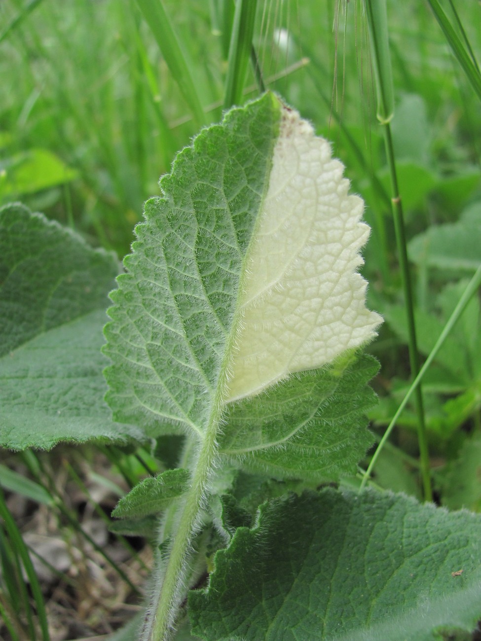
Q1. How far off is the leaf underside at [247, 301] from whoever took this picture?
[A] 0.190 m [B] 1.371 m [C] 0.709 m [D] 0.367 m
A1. A

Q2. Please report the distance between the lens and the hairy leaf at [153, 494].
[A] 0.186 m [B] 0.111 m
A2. A

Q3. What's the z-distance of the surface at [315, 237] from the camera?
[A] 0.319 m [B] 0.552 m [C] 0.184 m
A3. C

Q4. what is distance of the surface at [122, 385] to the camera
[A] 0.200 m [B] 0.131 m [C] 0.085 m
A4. A

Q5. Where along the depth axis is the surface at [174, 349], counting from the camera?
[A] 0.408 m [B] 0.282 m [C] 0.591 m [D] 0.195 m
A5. D

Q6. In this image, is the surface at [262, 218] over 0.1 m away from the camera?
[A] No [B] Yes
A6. B

